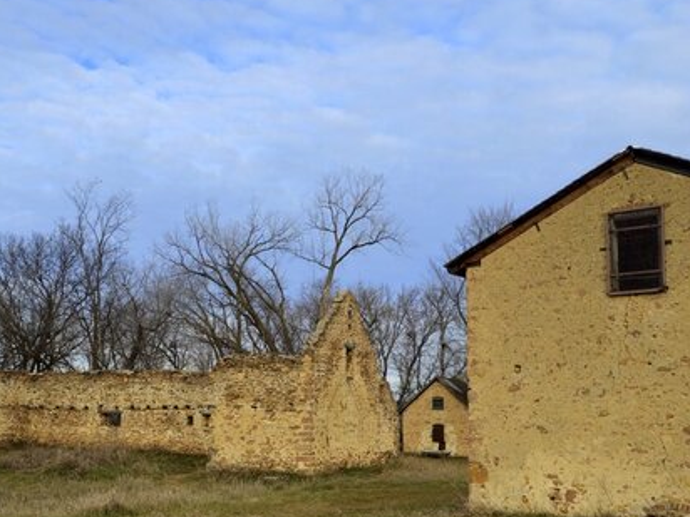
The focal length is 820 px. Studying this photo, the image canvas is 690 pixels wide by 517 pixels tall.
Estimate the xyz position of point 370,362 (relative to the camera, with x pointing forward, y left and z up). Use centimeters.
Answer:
(2549, -83, -330)

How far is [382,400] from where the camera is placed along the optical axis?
85.2ft

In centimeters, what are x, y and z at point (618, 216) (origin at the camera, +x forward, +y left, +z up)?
(1183, -399, 59)

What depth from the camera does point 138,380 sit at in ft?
81.4

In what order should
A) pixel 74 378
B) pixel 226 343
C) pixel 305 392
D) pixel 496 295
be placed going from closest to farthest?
pixel 496 295 → pixel 305 392 → pixel 74 378 → pixel 226 343

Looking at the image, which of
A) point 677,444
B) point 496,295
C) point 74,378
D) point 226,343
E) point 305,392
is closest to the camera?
point 677,444

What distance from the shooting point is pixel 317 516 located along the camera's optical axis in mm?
13645

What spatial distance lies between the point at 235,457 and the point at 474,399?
416 inches

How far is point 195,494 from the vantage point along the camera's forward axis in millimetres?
16284

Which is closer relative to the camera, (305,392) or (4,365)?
(305,392)

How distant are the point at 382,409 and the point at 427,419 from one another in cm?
1311

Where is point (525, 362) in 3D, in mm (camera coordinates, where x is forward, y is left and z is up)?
(12182, -2724, -1582)

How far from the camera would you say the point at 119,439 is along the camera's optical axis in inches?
966

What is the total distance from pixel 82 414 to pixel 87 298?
18866mm

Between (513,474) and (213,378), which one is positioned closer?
(513,474)

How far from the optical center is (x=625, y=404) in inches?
441

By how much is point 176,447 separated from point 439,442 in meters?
17.0

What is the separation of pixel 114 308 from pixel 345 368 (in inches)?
1004

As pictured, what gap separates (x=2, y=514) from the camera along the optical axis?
1315 centimetres

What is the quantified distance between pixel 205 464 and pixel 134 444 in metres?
2.91

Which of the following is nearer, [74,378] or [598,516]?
[598,516]

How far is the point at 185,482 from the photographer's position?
19630 mm

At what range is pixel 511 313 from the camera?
12.5m
